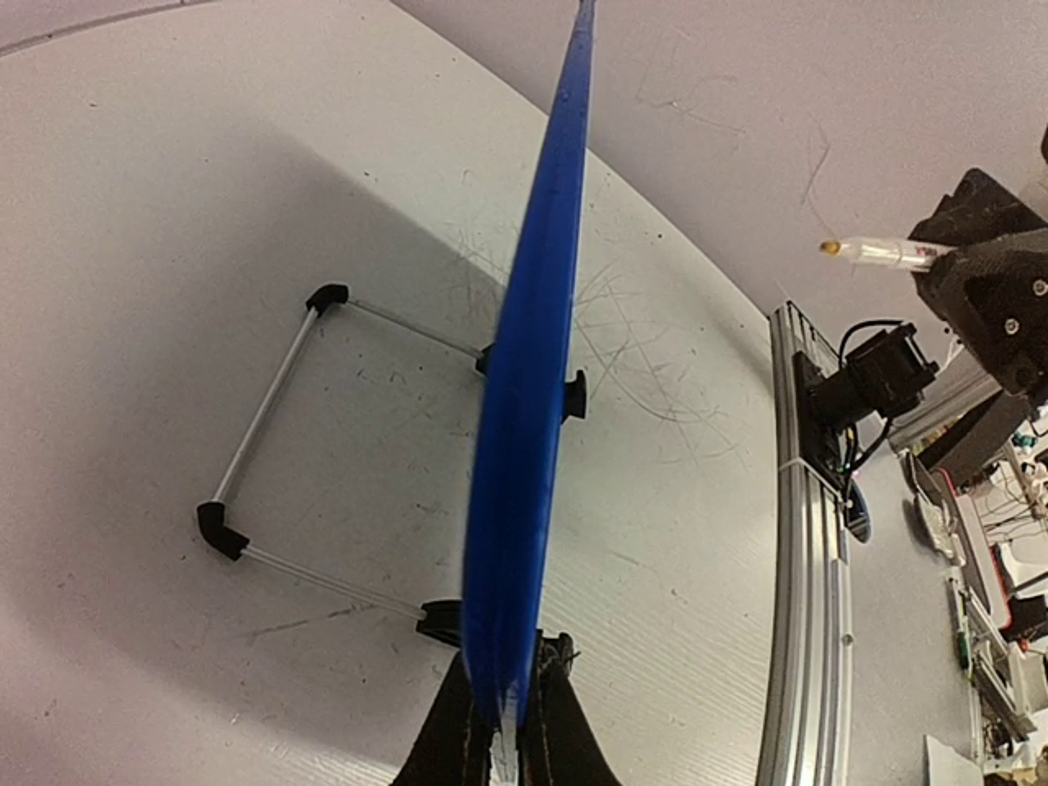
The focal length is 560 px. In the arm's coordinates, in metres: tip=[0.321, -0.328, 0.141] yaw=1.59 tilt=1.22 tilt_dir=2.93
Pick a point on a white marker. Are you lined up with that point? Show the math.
White marker: at (889, 252)
Spot straight below the gripper: (319, 713)
Offset right in the picture ≈ 0.094 m
Offset up in the picture ≈ 0.108 m
Picture right, in the arm's axes = (cos(yaw), sin(yaw)) = (cos(1.59), sin(1.59)) = (-0.019, 1.000)
Picture up, in the arm's axes = (-sin(yaw), cos(yaw)) = (-1.000, -0.019)
Move = offset right * picture right + offset up * picture up = 0.094 * (-0.019, 1.000) + 0.108 * (-1.000, -0.019) = (-0.110, 0.092) m
Goal = tip + move = (0.321, -0.328) + (-0.110, 0.092) = (0.211, -0.236) m
Length of the move = sqrt((-0.110)^2 + 0.092^2) = 0.143 m
Lined up (within 0.02 m)? 0.143 >= 0.02, so no
